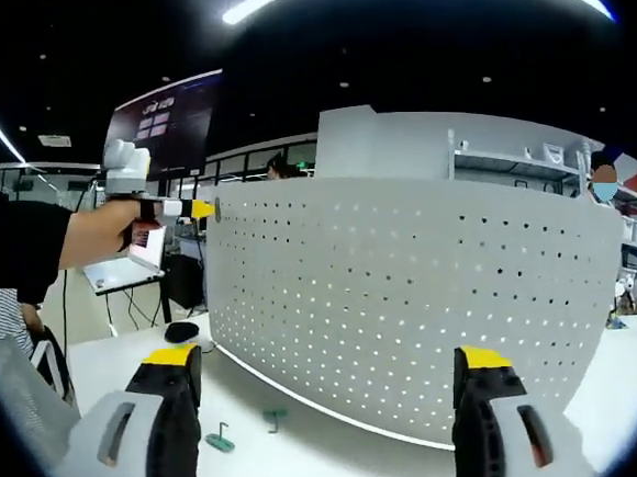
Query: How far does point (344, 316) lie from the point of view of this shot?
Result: It's roughly 292 millimeters from the lens.
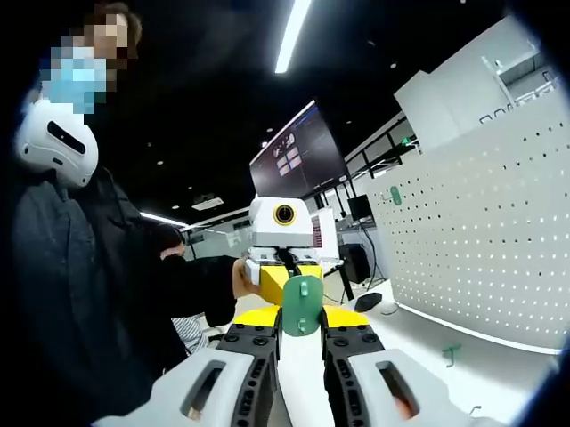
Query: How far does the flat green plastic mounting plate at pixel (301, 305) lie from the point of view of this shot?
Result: It's roughly 103 millimeters from the lens.
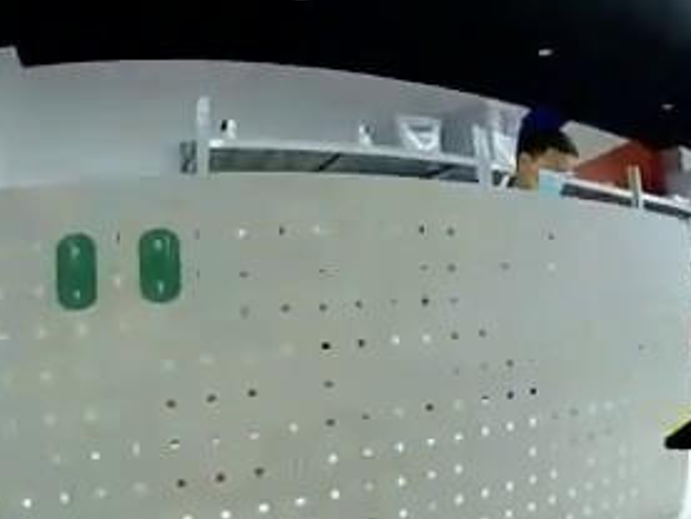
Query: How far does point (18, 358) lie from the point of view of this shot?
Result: It's roughly 268 millimeters from the lens.
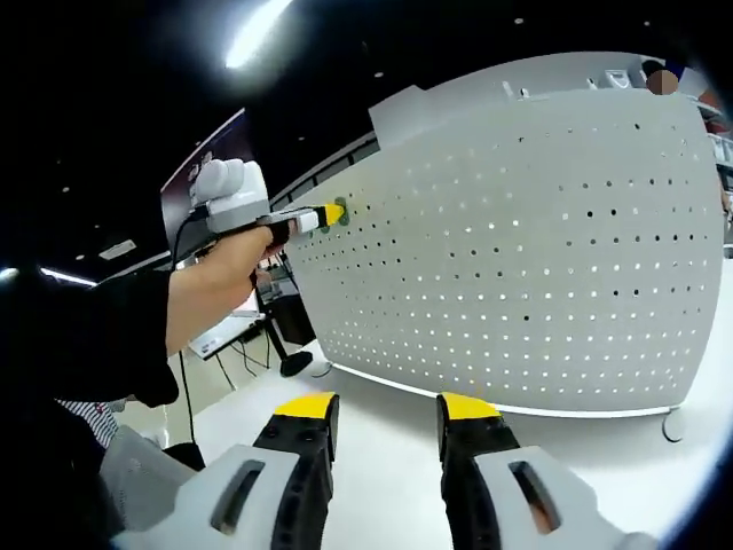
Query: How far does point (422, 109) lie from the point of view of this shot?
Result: It's roughly 2315 millimeters from the lens.
